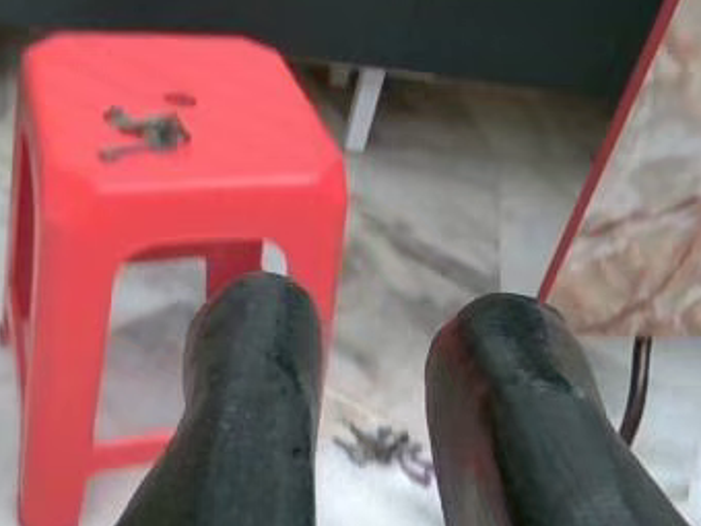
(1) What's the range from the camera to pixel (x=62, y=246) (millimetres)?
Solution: Around 662 millimetres
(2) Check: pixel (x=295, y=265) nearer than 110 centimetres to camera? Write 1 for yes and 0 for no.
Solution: 1
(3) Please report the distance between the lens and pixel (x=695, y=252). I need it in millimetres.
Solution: Around 909 millimetres
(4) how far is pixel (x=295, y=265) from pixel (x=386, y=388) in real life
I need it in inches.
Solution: Around 16.5 inches
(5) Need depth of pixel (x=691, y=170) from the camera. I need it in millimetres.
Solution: Around 838 millimetres
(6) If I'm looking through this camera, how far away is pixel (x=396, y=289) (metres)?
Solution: Around 1.301 metres
